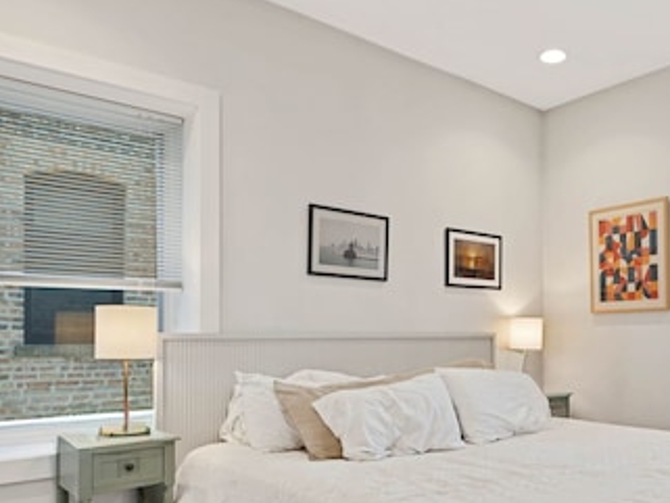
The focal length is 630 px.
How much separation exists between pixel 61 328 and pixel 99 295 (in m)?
0.21

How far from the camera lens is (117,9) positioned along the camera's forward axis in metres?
3.08

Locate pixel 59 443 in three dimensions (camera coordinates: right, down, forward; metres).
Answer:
(-1.08, 0.79, 2.76)

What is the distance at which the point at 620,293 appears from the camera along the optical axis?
3785 mm

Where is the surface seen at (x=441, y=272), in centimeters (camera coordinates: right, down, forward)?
(68, 13, 390)

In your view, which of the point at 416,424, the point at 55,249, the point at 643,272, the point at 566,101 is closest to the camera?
the point at 416,424

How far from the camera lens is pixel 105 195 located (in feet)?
10.4

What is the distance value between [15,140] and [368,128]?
166cm

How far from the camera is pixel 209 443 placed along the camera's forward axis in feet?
9.87

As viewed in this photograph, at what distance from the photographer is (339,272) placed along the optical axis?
11.5 feet

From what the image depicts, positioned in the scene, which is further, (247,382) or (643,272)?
(643,272)

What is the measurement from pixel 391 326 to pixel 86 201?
163 cm

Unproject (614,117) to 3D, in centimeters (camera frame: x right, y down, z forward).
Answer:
(184, -89, 397)

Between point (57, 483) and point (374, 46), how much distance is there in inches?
106

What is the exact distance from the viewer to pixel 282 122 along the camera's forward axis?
342 centimetres

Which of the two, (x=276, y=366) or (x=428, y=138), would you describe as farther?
(x=428, y=138)

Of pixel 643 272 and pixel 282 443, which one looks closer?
pixel 282 443

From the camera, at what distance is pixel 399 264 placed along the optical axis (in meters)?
3.73

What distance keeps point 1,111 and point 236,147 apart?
925mm

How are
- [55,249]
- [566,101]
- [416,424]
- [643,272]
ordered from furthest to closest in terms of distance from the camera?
[566,101], [643,272], [55,249], [416,424]

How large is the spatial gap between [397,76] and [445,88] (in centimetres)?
38

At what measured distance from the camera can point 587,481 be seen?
191cm

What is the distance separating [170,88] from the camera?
3.14 m
